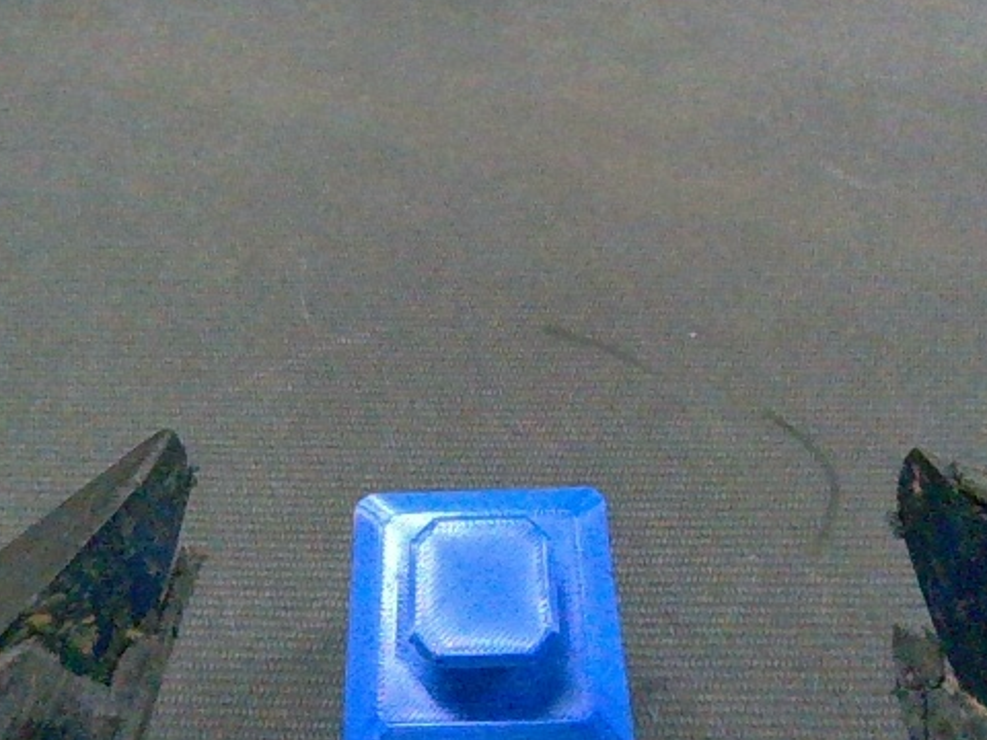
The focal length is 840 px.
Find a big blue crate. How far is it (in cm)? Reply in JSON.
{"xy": [486, 652], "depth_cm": 11.7}
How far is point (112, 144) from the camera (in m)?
0.325
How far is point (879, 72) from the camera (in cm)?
35.4
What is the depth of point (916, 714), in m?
0.094
